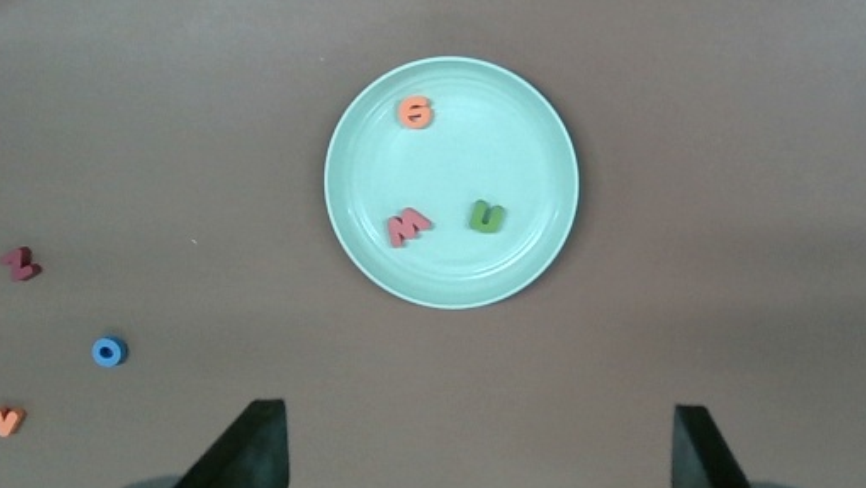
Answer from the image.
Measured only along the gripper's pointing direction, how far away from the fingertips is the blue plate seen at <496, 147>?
368 mm
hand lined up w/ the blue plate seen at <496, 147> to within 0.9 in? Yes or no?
no
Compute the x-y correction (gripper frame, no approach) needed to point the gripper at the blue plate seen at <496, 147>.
left by 11 mm and up by 43 mm
